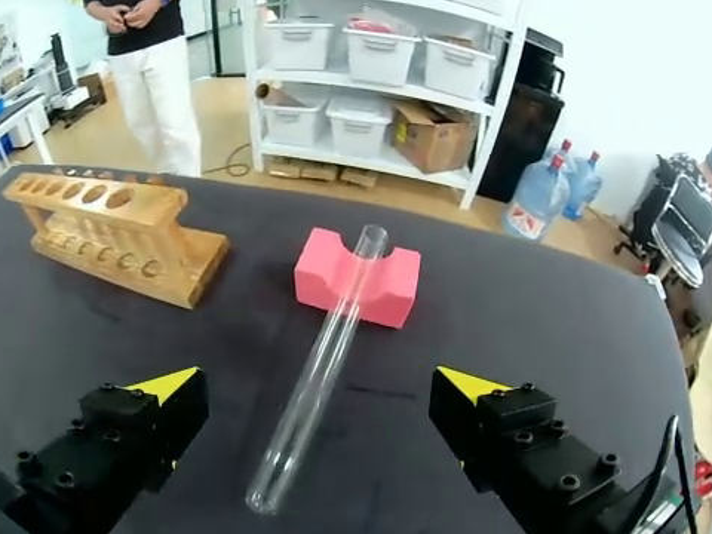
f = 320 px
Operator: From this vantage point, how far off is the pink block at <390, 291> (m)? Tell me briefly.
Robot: Approximately 0.19 meters.
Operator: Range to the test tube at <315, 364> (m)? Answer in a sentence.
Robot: It's 0.19 meters away.
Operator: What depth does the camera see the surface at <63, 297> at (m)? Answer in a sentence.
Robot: Its depth is about 0.19 meters.
